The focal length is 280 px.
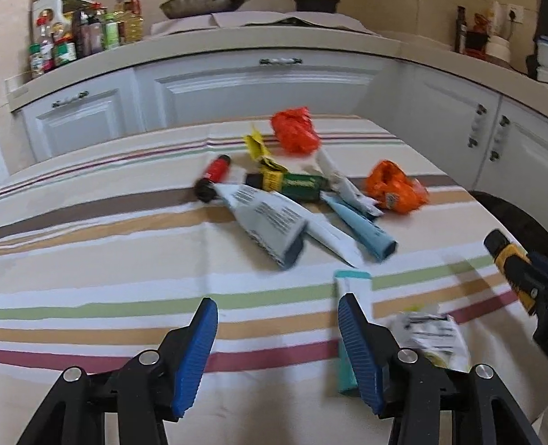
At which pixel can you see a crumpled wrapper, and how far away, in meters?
(435, 333), 0.110 meters

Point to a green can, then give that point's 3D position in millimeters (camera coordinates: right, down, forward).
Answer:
[300, 185], at (23, -32, 235)

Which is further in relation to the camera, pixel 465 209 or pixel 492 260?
pixel 465 209

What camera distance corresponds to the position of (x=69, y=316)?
144 millimetres

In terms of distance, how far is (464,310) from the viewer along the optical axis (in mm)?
148

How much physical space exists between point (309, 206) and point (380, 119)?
0.776 m

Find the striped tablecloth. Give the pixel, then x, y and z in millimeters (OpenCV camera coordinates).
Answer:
(71, 275), at (-161, 40, 174)

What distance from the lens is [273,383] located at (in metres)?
0.121

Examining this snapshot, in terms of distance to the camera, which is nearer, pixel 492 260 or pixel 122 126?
pixel 492 260

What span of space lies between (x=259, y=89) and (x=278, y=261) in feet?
2.168

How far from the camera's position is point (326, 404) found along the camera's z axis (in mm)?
111

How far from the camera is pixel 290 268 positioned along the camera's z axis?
184mm

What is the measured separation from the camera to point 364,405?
109 mm

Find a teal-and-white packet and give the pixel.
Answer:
(357, 287)

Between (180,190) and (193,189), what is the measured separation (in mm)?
14

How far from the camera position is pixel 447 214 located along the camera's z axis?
0.767ft

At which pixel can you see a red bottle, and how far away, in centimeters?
(215, 174), 24.9 centimeters

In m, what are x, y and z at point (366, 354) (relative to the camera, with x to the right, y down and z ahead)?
(0.030, 0.042, 0.079)

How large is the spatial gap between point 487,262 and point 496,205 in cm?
32.1

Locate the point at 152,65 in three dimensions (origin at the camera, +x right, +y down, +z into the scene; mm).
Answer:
(-316, -412, 585)

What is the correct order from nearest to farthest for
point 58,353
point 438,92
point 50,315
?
point 58,353 < point 50,315 < point 438,92

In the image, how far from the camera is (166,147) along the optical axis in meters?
0.366
